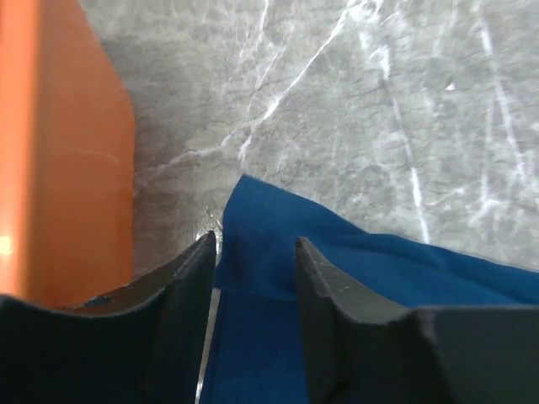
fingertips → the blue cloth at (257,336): 11.8 cm
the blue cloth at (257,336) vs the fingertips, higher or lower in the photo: lower
